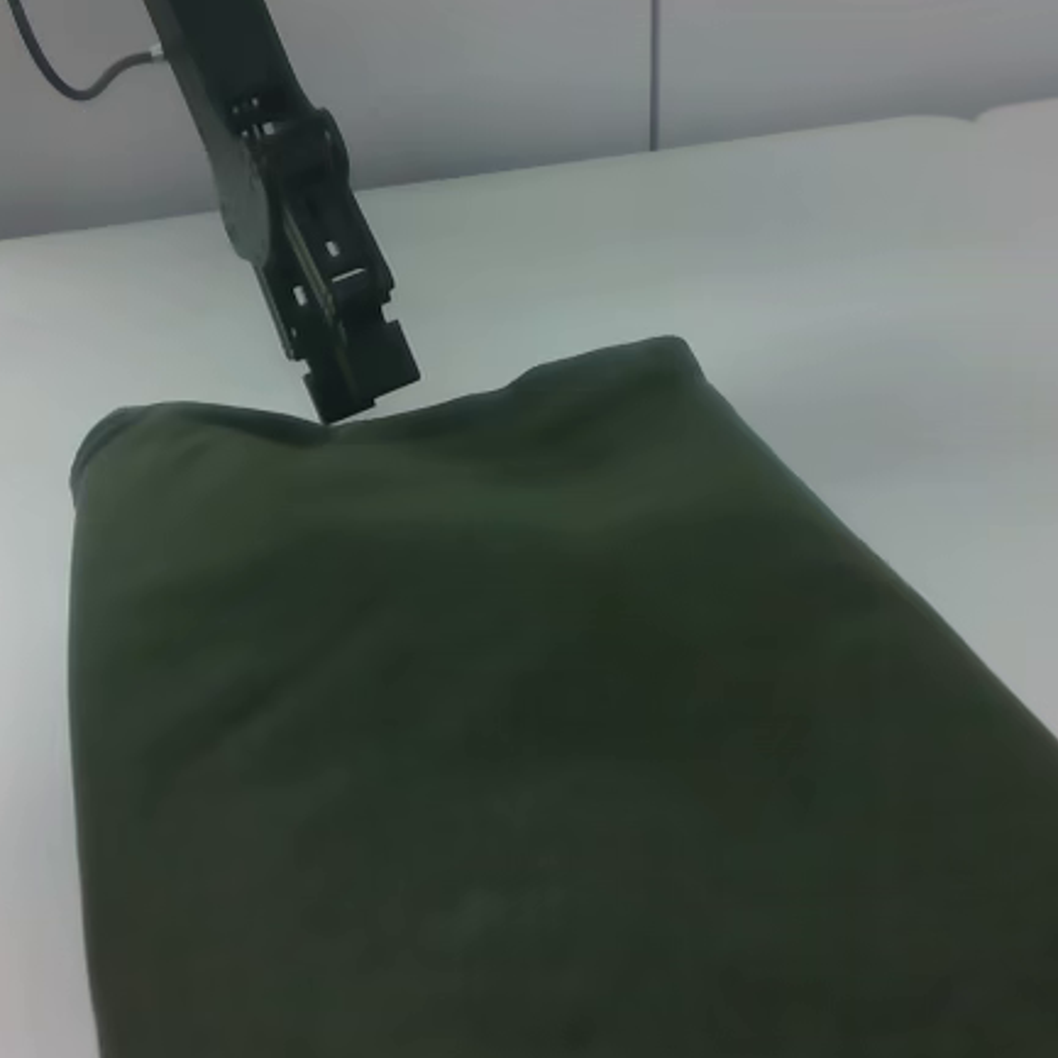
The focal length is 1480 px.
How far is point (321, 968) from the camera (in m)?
0.283
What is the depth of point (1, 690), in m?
0.387
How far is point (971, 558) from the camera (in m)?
0.407
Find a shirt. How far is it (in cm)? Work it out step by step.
Location: (463, 746)
Endpoints: (72, 713), (1032, 713)
Apparent size = 1032 - 72 = 960 px
True size ~ 22.3 cm
Depth = focal length * true size / apparent size = 1480 * 22.3 / 960 = 34.4 cm
